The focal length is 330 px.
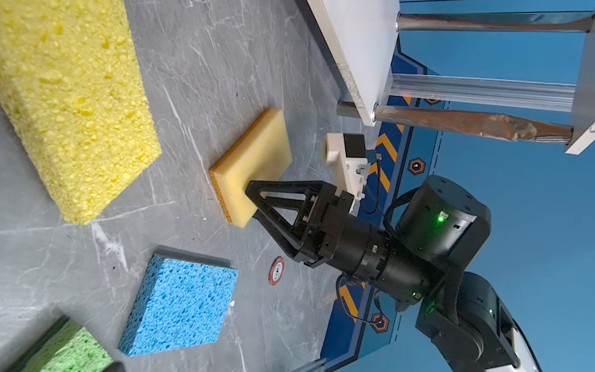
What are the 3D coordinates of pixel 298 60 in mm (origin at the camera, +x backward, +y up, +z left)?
(-432, 152, 0)

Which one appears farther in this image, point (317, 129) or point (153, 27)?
point (317, 129)

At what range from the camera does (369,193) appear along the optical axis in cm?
92.9

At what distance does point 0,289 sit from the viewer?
0.184 meters

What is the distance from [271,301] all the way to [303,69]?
316 mm

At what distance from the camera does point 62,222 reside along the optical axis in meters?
0.207

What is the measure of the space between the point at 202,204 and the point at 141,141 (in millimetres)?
106

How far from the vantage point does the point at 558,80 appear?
0.798 meters

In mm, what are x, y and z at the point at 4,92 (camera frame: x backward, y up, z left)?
(-146, 39, 131)

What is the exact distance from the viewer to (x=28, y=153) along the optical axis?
0.168m

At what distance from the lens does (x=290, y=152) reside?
417 millimetres

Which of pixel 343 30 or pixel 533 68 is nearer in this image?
pixel 343 30

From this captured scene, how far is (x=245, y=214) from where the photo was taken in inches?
14.07

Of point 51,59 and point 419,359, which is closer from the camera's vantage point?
point 51,59

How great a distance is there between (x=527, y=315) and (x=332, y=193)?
2.184 feet

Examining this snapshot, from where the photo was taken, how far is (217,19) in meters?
0.293

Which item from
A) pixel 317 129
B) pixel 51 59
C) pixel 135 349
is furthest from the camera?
pixel 317 129

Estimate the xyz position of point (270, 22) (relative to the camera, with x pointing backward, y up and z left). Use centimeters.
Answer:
(-36.2, 16.5, 3.0)

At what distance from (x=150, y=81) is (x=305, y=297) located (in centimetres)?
48.2

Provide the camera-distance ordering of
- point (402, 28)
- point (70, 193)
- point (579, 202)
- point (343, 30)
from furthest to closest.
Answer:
1. point (579, 202)
2. point (402, 28)
3. point (343, 30)
4. point (70, 193)

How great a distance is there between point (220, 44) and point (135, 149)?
0.429 ft

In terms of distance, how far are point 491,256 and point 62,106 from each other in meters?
0.865

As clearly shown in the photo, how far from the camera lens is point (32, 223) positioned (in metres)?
0.192
